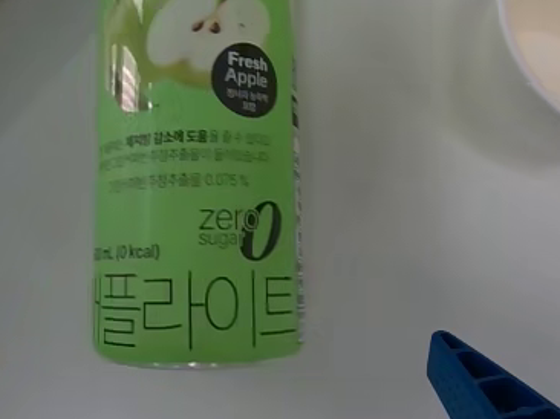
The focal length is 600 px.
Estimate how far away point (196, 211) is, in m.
0.157
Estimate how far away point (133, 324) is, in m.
0.157
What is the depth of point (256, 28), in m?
0.170
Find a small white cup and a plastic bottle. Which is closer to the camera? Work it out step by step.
Small white cup: at (540, 22), depth ~ 21.8 cm
Plastic bottle: at (198, 89), depth ~ 16.3 cm
Depths: 16.3 < 21.8
Answer: plastic bottle
